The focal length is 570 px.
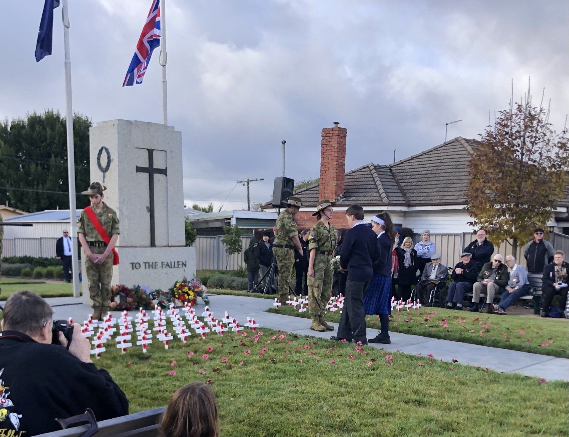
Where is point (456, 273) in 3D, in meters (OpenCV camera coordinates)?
(3.97, 1.27, 13.09)

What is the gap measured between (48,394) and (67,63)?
12941mm

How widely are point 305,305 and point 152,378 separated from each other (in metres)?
5.66

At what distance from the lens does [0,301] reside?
1126 cm

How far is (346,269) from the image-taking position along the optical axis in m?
7.81

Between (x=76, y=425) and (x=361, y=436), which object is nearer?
(x=76, y=425)

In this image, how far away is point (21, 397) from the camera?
2.71m

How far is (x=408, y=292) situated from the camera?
557 inches

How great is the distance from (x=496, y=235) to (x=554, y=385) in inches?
371

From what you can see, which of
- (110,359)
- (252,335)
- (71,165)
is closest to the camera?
(110,359)

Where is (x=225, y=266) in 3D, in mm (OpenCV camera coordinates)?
(-2621, 2133, 25203)

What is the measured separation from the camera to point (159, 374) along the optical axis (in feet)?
19.5

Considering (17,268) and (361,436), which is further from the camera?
(17,268)

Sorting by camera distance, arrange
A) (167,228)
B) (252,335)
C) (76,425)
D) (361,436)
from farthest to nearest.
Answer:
(167,228), (252,335), (361,436), (76,425)

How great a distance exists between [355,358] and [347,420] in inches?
82.5

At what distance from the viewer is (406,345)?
781 centimetres

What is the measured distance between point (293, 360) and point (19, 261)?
2666 cm

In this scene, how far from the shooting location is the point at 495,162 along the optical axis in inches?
576

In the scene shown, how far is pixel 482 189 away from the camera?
1480 centimetres

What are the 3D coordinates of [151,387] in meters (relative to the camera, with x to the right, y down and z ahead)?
(-1.28, 1.64, 5.47)

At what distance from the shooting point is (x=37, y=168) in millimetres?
47469

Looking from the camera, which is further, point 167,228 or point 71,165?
point 71,165

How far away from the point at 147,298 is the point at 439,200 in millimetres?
13539
